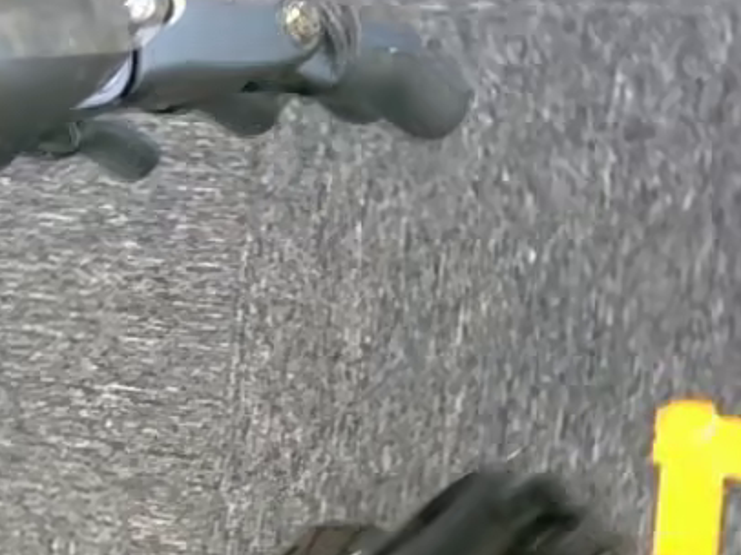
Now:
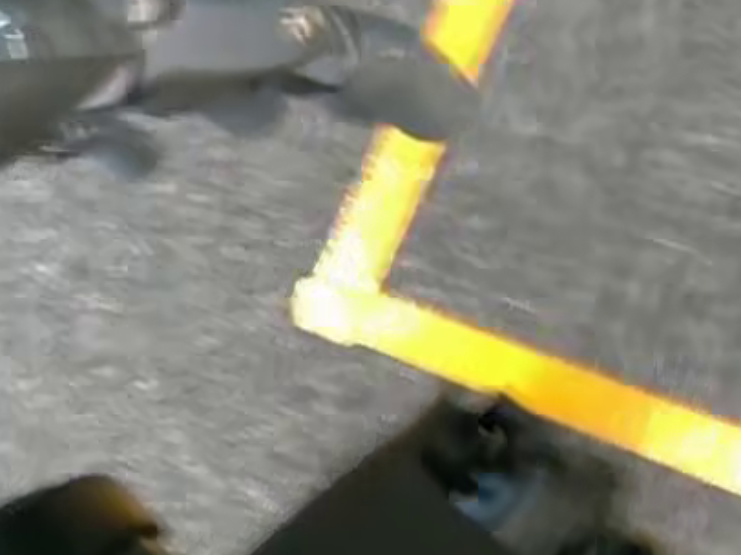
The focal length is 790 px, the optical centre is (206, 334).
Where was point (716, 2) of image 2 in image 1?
[661, 140]
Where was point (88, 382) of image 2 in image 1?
[28, 434]
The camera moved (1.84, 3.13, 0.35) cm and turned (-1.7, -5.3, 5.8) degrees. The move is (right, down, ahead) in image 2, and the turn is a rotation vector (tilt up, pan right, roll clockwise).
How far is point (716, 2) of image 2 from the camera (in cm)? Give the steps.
In image 1: (661, 140)
Lens distortion: too large to triangulate
Depth by eye ≈ 51.7 cm
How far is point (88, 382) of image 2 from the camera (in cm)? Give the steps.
In image 1: (28, 434)
Lens distortion: small
With the camera's turn undone = (28, 434) rotated by (1.7, 5.3, -5.8) degrees = (113, 422)
Shift in y = 422 − 382 = 40 px
Pixels from centre = 422 − 334 = 88 px
Depth = (focal length × move down − pixels from centre × move ahead) ÷ shift = (790 × 3.13 − 88 × 0.35) ÷ 40 = (2472.7 − 30.8) ÷ 40 = 2441.9 ÷ 40 = 61.0 cm
